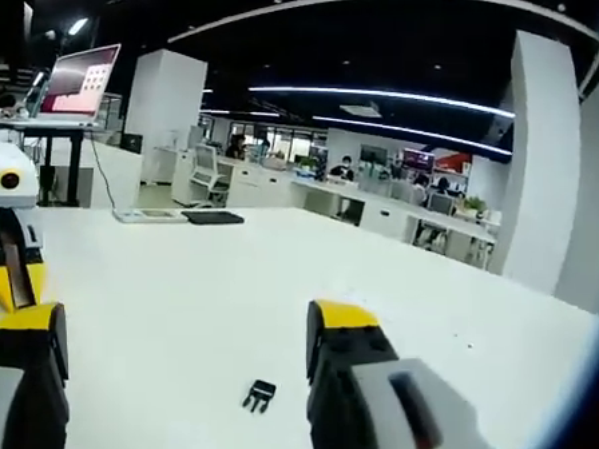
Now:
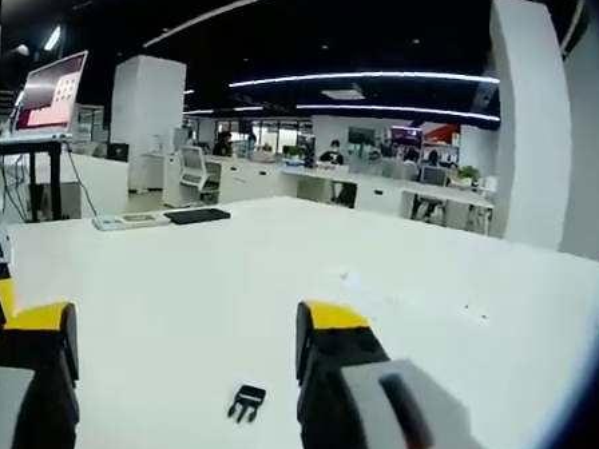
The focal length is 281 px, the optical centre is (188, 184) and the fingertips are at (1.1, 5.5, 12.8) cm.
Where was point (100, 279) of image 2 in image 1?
[119, 270]
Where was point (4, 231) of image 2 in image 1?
[36, 216]
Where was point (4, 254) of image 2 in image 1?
[37, 239]
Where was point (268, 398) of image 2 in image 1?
[277, 394]
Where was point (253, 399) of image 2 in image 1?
[264, 393]
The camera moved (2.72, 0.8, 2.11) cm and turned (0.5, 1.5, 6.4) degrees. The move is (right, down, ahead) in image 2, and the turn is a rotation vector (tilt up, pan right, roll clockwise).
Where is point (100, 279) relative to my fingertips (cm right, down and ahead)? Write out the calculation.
Same point in image 1: (119, 270)
Lens distortion: too large to triangulate
Depth by eye: about 31.9 cm
Right of the camera: about -10.8 cm
Down from the camera: about 11.8 cm
From the fingertips = (right, down, depth) - fingertips = (-10.8, 11.8, 31.9) - (1.1, 5.5, 12.8) = (-11.9, 6.3, 19.1) cm
Is that point where the fingertips would close? no
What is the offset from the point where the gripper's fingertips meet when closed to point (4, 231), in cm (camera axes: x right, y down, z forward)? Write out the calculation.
Same point in image 1: (36, 216)
Lens distortion: too large to triangulate
Depth by eye: about 25.9 cm
Right of the camera: about -20.3 cm
Down from the camera: about 5.3 cm
From the fingertips = (right, down, depth) - fingertips = (-20.3, 5.3, 25.9) - (1.1, 5.5, 12.8) = (-21.4, -0.2, 13.1) cm
Is that point where the fingertips would close? no
